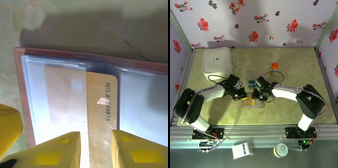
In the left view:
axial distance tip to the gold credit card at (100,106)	2.0 centimeters
